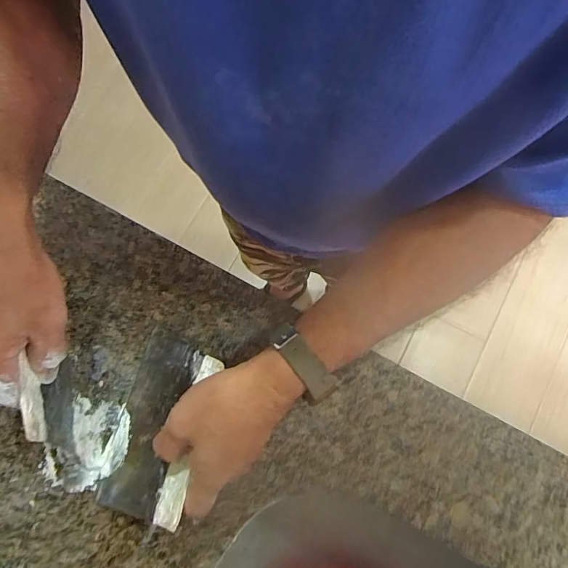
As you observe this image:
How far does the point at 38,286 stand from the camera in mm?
248

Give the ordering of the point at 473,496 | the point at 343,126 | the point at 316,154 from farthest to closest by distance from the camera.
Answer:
the point at 473,496 > the point at 316,154 > the point at 343,126

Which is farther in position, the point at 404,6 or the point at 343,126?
the point at 343,126

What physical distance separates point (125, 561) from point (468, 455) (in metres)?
0.292

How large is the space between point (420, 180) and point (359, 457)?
8.97 inches

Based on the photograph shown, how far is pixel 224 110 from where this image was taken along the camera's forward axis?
0.252m

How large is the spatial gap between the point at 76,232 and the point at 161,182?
1080 millimetres

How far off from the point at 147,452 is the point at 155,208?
116.1 centimetres

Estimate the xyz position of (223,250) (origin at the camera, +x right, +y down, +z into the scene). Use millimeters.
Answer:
(-203, -110, 1362)

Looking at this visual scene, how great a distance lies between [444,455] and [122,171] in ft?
4.294

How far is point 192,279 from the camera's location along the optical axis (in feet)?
1.259

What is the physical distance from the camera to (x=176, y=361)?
340 millimetres

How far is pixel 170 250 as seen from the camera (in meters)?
0.390

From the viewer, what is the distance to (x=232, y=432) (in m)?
0.262

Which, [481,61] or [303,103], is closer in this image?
[481,61]

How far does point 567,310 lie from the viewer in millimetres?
1231

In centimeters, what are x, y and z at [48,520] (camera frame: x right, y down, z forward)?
(-19.5, 19.6, 33.7)

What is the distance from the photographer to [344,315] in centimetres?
26.7

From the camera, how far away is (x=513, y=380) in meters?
1.195

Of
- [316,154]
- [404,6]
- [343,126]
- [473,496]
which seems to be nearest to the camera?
[404,6]

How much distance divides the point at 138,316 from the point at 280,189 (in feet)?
0.599

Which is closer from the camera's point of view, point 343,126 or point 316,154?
point 343,126

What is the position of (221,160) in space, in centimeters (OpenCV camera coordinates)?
(-4.7, -9.2, 30.2)
